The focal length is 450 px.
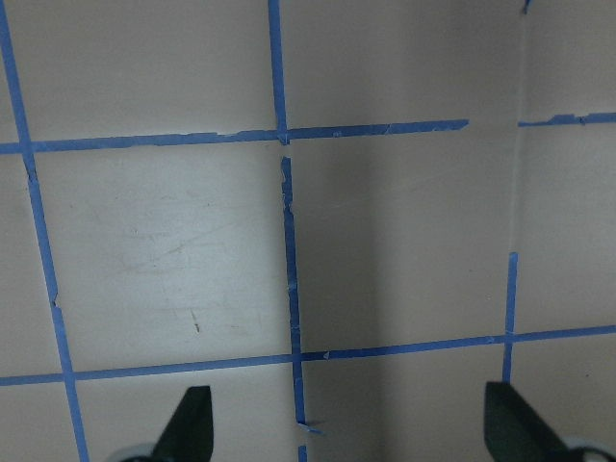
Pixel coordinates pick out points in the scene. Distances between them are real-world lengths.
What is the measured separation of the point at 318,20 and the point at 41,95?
10.31 inches

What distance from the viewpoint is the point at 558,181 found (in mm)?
468

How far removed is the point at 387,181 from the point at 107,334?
1.082ft

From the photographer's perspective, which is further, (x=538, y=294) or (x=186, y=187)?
(x=538, y=294)

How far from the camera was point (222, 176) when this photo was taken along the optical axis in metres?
0.437

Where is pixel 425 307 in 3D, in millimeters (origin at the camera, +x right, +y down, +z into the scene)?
(126, 82, 489)

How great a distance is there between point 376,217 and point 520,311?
20.0cm

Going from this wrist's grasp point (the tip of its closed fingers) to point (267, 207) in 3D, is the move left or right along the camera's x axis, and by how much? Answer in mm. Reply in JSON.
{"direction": "left", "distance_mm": 56}

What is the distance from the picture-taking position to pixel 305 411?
0.505 metres

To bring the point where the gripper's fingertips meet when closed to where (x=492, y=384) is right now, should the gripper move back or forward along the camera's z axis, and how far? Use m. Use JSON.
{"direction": "back", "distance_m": 0.019}

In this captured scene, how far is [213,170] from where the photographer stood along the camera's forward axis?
435 mm

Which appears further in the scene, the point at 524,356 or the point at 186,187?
the point at 524,356

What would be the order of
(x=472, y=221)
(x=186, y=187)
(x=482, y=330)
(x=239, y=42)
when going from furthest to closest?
(x=482, y=330), (x=472, y=221), (x=186, y=187), (x=239, y=42)

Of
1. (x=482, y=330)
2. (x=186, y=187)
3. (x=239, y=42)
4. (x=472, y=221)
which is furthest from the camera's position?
(x=482, y=330)

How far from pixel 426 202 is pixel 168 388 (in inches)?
13.39

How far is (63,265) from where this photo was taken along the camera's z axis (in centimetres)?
44.4

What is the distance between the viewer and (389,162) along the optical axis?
44.8 centimetres

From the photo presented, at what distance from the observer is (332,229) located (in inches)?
18.08

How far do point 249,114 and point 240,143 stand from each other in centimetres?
3.0

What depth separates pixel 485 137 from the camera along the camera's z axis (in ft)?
1.478

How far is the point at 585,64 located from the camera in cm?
44.2

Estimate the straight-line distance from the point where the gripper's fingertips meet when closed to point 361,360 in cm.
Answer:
34.9

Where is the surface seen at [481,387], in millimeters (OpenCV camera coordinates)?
(199, 180, 518)

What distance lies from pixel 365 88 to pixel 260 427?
0.384 m

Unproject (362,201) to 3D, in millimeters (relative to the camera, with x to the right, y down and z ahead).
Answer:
(53, -32, 455)

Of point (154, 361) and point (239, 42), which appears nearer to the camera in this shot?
point (239, 42)

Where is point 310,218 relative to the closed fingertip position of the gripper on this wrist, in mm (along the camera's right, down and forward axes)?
(-13, -73, 294)
